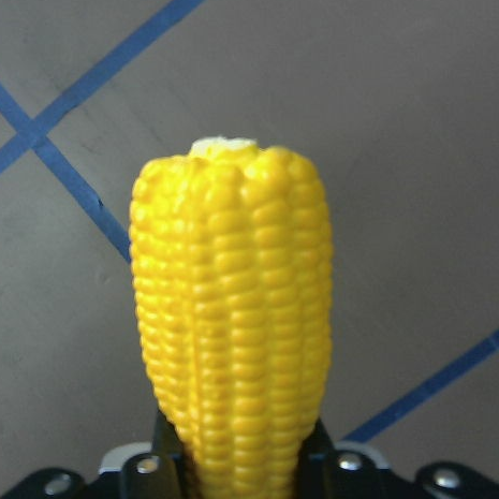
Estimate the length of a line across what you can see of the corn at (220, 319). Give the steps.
Real size ≈ 4.7 cm
Edge pixels: (137, 319), (329, 319)
Size in pixels = 329 - 137 = 192 px
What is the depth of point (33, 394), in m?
0.27
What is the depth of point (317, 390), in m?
0.12
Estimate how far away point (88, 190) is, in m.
0.26
